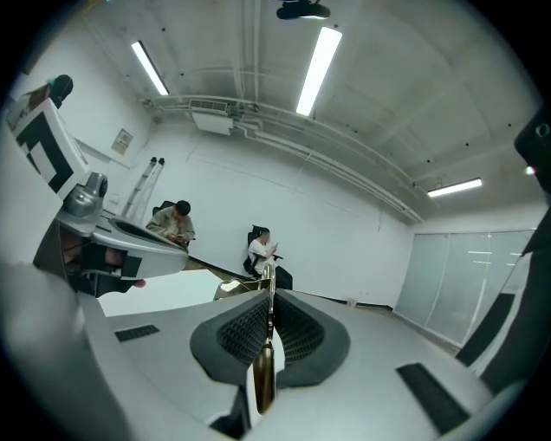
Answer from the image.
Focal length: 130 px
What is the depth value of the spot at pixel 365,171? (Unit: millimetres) 2716
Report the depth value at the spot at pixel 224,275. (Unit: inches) 92.1
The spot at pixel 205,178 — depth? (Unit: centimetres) 248.6
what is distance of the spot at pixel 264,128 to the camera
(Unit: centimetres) 245.7
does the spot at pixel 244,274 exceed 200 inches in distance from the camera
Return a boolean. false
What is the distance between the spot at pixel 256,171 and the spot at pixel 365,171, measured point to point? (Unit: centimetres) 256.9
